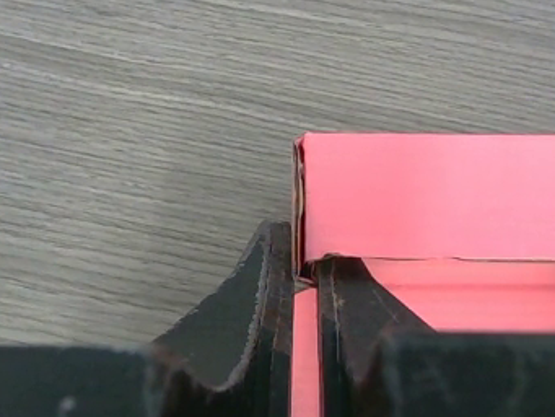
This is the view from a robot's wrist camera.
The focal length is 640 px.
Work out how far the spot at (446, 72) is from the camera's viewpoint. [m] 0.203 m.
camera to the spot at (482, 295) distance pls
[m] 0.180 m.
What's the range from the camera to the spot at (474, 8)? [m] 0.208 m.
